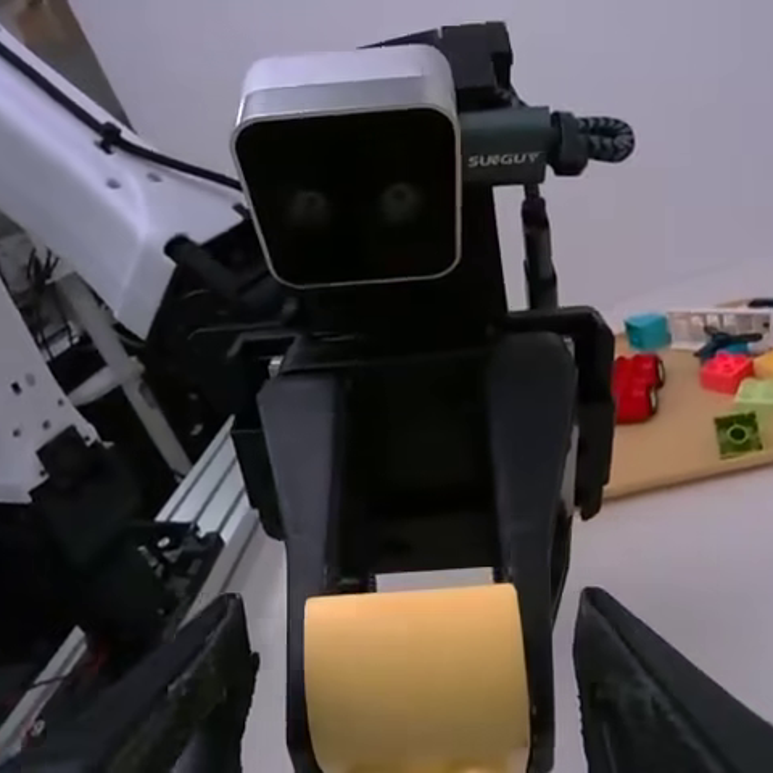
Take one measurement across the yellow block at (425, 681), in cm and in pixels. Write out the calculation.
Physical size ≈ 3.1 cm
Edge pixels: (305, 687), (523, 677)
Size in pixels = √((523 − 305)² + (687 − 677)²) = 218 px
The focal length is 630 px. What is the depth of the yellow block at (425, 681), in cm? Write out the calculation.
Distance from the camera = focal length × physical size / size in pixels = 630 × 3.1 / 218 = 9.0 cm
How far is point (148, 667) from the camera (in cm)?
7.0
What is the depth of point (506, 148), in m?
0.132
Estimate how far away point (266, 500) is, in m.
0.180
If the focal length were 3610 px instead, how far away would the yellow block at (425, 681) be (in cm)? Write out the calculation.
Distance from the camera = focal length × physical size / size in pixels = 3610 × 3.1 / 218 = 51.3 cm
